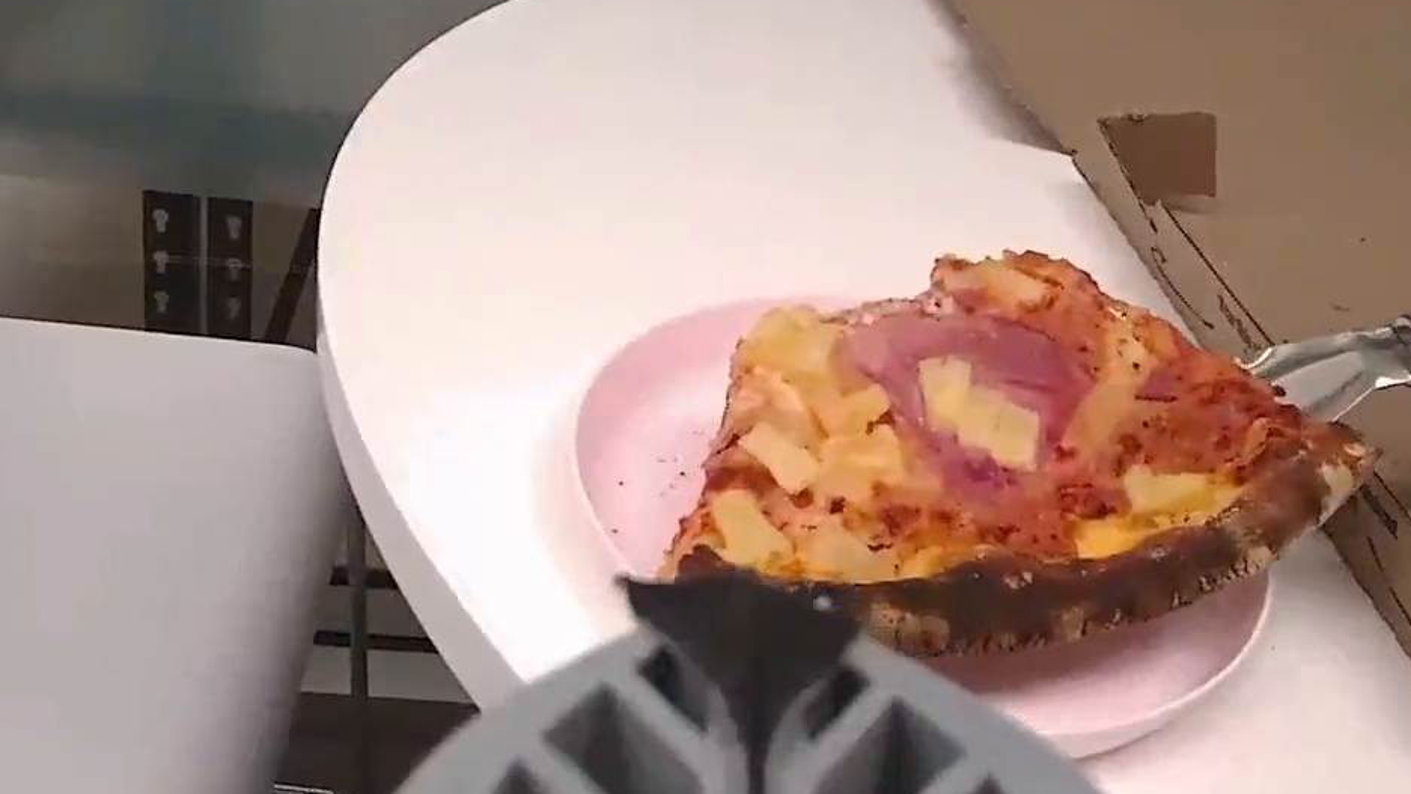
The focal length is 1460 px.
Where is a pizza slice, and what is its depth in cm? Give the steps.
Location: (1005, 460)
Opposite edges: (731, 373), (1280, 551)
Size in pixels = √((1280 - 731)² + (551 - 373)²) = 577 px
Actual size ≈ 14.2 cm
Distance = focal length × actual size / size in pixels = 1460 × 14.2 / 577 = 35.9 cm
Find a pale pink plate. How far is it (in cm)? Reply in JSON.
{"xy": [1112, 687], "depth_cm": 34.7}
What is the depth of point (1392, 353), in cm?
38.3
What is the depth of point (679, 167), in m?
0.581
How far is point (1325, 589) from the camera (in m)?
0.402
